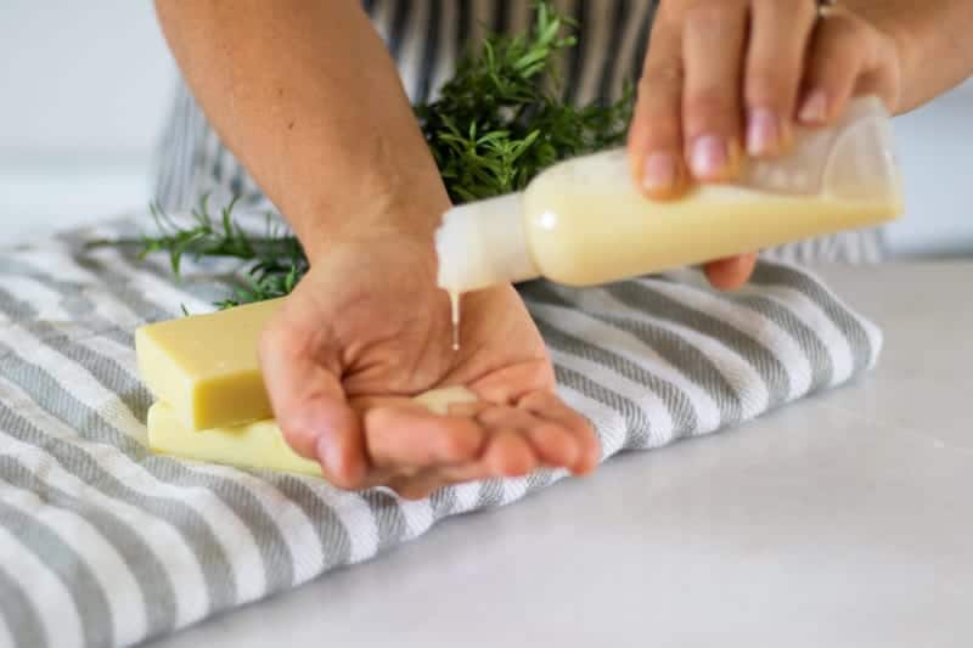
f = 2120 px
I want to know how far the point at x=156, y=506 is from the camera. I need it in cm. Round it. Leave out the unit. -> 70
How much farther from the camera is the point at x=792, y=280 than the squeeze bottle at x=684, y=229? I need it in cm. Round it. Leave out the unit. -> 22
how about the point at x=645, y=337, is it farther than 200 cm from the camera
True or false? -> false
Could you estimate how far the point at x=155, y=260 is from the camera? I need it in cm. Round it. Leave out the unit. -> 95
